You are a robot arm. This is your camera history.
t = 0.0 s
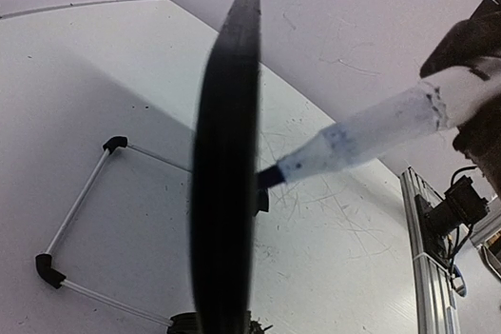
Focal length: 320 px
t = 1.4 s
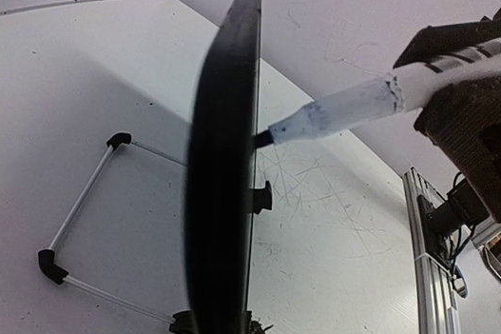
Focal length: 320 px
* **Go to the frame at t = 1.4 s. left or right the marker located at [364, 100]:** right
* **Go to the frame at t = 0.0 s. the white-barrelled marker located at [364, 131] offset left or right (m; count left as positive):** -0.020
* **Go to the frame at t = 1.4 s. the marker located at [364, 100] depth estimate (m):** 0.062
